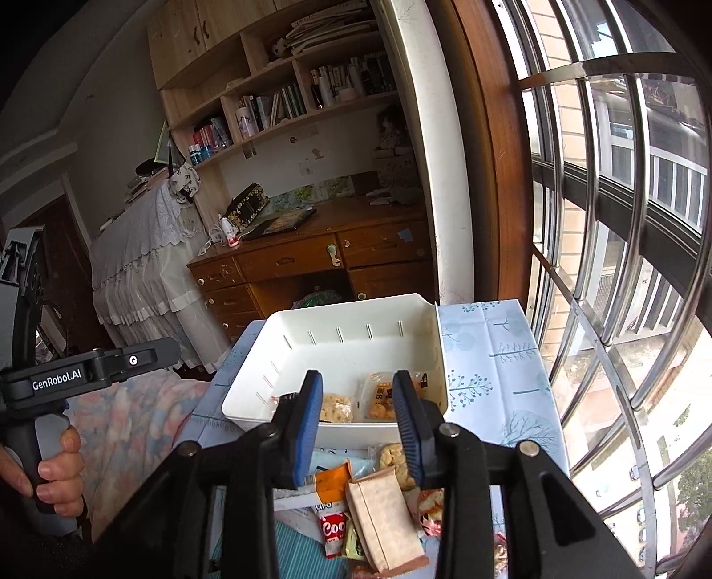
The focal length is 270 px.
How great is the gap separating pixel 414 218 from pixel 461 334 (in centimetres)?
53.0

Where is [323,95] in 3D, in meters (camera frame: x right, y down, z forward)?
(-0.143, -0.912, 0.910)

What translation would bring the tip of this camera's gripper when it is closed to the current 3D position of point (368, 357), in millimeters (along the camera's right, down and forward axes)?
(19, 54, 354)

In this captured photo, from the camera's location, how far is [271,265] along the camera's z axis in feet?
3.603

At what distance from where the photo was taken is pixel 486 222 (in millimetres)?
617

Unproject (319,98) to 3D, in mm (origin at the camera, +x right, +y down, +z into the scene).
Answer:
(-164, -916, 933)

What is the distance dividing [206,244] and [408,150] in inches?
44.31

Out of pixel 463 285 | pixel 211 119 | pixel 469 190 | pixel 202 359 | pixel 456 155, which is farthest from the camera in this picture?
pixel 202 359

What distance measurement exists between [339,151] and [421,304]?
3.729ft

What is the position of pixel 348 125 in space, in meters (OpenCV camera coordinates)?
(-0.042, -0.907, 1.147)

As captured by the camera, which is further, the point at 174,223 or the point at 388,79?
the point at 174,223

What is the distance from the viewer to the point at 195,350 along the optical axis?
145.8 centimetres

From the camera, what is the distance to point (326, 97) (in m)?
0.911

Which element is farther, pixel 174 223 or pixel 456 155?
pixel 174 223

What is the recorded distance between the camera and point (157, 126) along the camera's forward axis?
96.9 centimetres

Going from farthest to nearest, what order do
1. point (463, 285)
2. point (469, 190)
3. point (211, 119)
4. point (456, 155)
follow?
point (211, 119) → point (463, 285) → point (469, 190) → point (456, 155)

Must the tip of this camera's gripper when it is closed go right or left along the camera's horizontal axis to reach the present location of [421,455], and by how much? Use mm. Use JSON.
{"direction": "right", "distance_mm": 19}

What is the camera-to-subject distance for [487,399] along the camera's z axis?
350 millimetres

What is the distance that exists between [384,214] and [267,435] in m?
0.939

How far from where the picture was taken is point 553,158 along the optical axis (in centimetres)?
33.6

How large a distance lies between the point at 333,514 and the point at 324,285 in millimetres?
1403

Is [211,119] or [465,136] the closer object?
[465,136]

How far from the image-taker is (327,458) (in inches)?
12.10

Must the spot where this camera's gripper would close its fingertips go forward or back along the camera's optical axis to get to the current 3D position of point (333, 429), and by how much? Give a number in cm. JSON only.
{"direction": "forward", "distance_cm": 16.7}

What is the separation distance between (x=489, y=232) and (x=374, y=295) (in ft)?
1.838

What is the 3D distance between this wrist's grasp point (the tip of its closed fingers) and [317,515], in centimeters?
23.3

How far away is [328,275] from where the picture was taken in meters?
1.569
